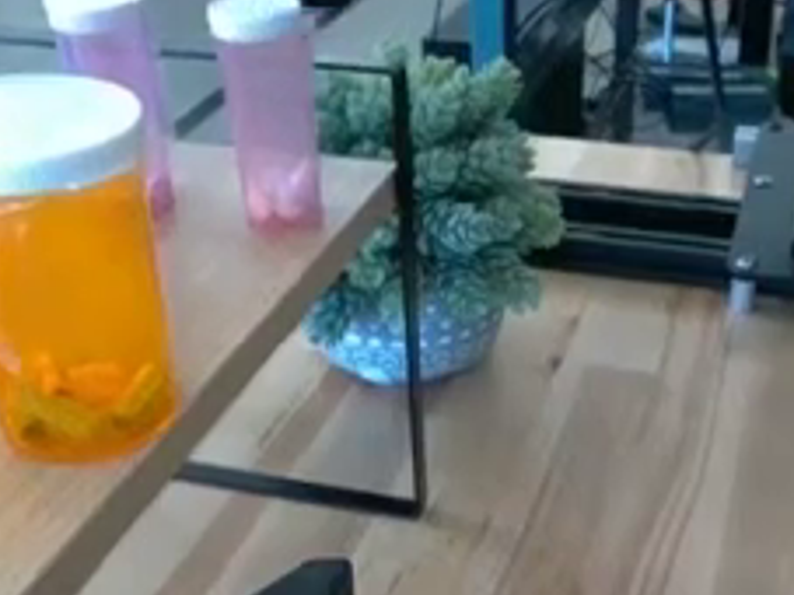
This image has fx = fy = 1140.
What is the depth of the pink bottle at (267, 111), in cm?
31.1
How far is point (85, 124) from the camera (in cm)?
21.4
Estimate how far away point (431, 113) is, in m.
0.453
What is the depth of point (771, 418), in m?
0.507
